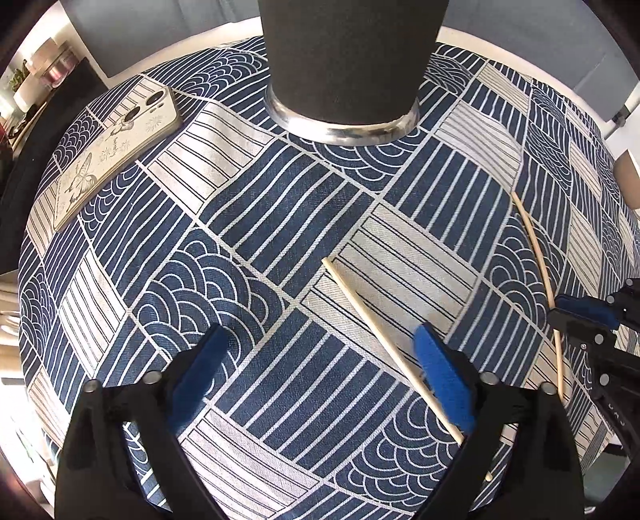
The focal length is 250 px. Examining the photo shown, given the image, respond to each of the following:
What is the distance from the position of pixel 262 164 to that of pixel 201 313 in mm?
92

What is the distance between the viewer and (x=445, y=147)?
0.467ft

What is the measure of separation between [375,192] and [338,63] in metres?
0.07

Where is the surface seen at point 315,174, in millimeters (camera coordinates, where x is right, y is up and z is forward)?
(-2, 49, 135)

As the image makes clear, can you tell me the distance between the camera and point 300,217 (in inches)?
5.05

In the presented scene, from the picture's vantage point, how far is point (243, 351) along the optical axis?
0.366ft

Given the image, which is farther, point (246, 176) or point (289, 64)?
point (246, 176)

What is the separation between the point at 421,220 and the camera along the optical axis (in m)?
0.13

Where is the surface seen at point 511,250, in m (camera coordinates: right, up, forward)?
(0.126, 0.007, 0.124)

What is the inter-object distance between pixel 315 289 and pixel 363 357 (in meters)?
0.04

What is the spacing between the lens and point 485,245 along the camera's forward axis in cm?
12.5

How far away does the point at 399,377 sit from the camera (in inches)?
4.26

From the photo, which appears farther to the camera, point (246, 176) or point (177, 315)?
point (246, 176)

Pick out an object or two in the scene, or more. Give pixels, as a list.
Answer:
- shiny metal base ring [343,134]

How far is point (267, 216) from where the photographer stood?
12.9 centimetres

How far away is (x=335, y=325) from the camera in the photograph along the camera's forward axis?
4.52 inches

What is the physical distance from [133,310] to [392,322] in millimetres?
148

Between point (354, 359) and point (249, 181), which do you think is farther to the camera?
point (249, 181)
